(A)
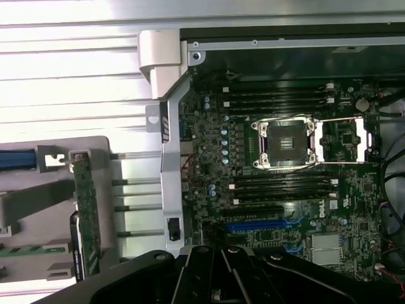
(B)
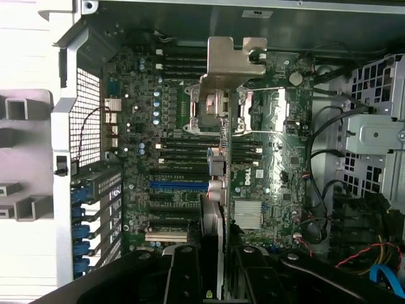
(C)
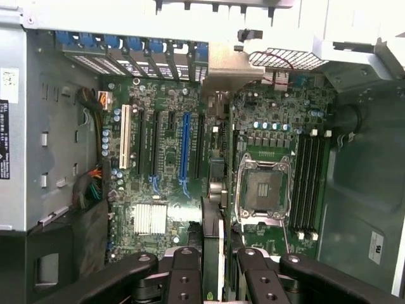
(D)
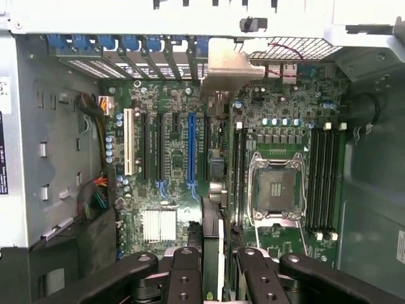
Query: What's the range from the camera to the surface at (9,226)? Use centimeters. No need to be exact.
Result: 19 centimetres
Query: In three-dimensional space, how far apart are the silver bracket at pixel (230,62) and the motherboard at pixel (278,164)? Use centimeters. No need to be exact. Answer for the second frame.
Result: 30 centimetres
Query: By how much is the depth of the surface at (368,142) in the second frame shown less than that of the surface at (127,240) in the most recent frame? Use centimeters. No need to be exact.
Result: 5 centimetres
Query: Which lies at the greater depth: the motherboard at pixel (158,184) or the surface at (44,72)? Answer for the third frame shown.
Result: the motherboard at pixel (158,184)
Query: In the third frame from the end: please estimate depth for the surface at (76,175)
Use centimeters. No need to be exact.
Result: 25 centimetres
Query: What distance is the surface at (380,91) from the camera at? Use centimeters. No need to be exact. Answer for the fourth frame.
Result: 27 centimetres
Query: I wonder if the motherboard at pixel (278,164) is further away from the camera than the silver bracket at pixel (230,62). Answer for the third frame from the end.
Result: yes
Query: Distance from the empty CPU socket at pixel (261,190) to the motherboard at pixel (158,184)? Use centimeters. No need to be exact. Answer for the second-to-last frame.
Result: 15 centimetres
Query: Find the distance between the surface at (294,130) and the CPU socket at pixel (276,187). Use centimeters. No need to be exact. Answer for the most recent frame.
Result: 8 centimetres
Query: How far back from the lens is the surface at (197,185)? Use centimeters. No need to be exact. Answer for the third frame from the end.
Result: 38 centimetres
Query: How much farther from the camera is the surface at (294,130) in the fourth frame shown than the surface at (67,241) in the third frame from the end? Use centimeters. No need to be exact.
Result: 10 centimetres
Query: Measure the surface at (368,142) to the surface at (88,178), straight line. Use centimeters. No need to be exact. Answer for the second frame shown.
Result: 33 centimetres
